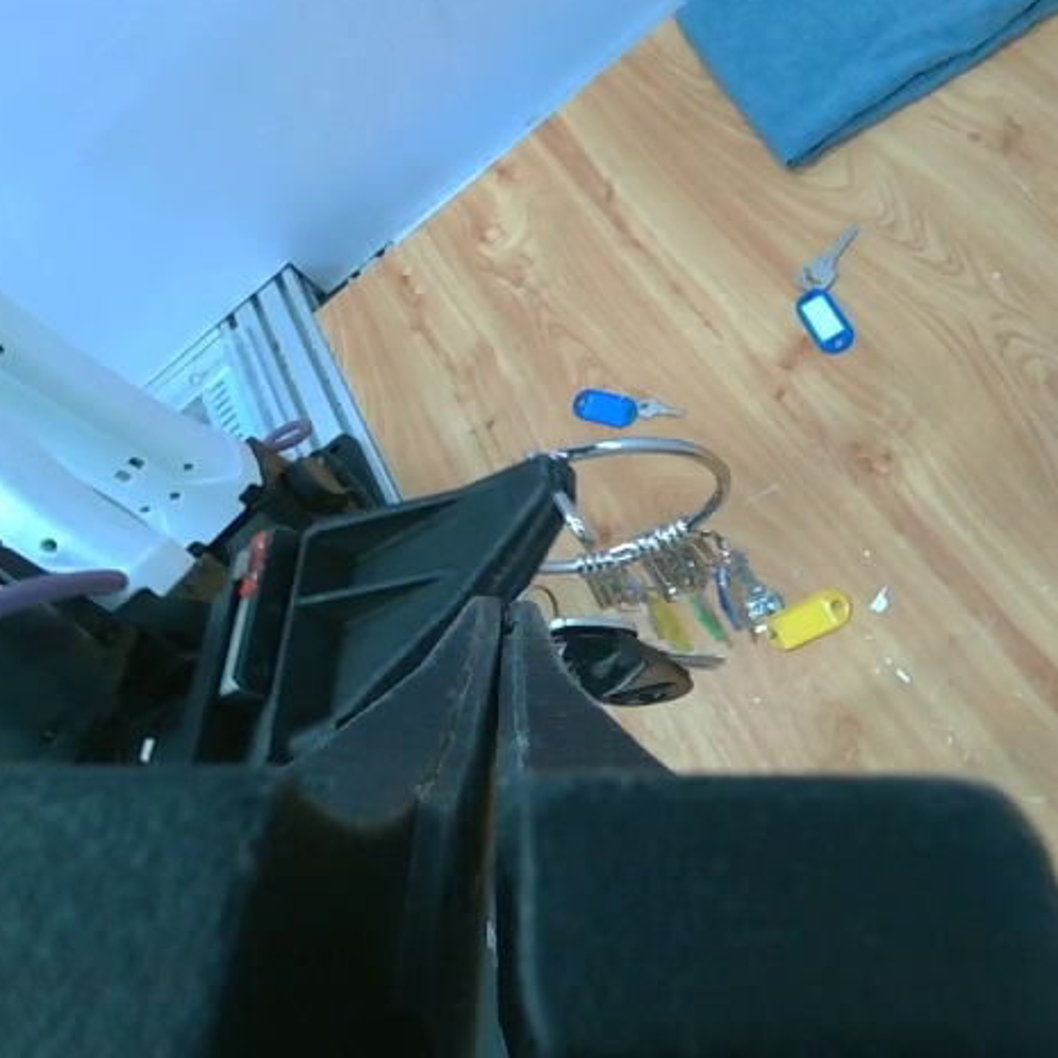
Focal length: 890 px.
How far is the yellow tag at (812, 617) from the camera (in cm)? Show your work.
True size ≈ 4.8 cm
Edge pixels: (770, 639), (848, 600)
Apparent size = √((848 - 770)² + (639 - 600)²) = 87 px
Distance = focal length · true size / apparent size = 890 · 4.8 / 87 = 49.1 cm
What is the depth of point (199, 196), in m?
0.72
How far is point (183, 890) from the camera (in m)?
0.03
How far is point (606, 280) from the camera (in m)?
0.65
